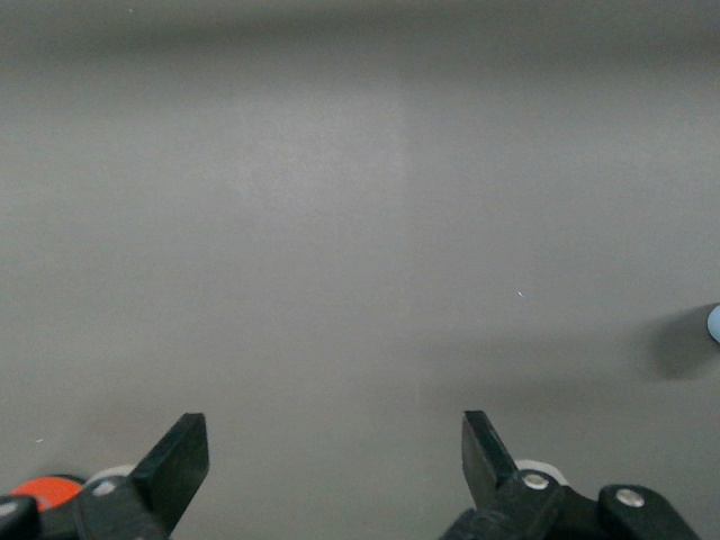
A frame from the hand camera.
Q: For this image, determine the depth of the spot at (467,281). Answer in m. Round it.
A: Approximately 0.56 metres.
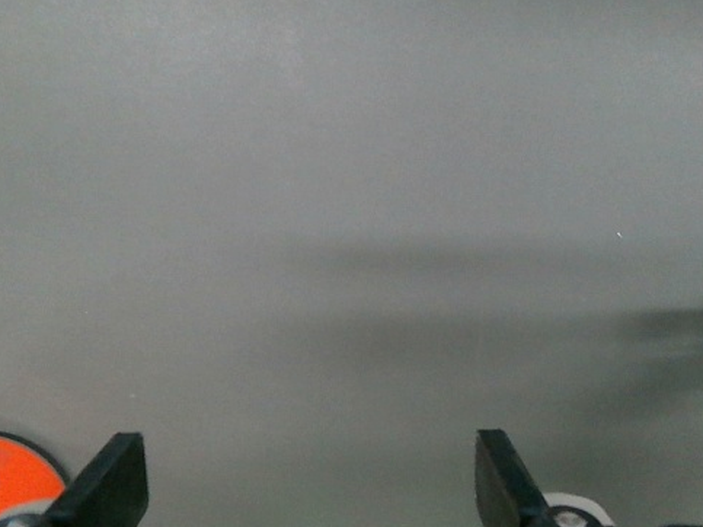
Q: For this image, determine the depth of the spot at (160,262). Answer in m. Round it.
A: Approximately 0.58 metres.
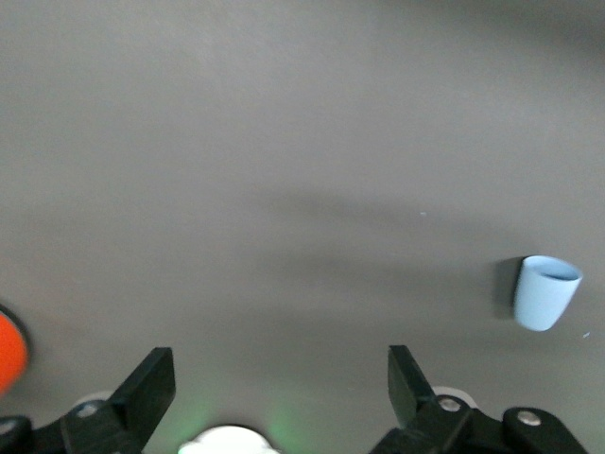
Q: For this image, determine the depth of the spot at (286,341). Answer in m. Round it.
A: Approximately 0.63 metres.
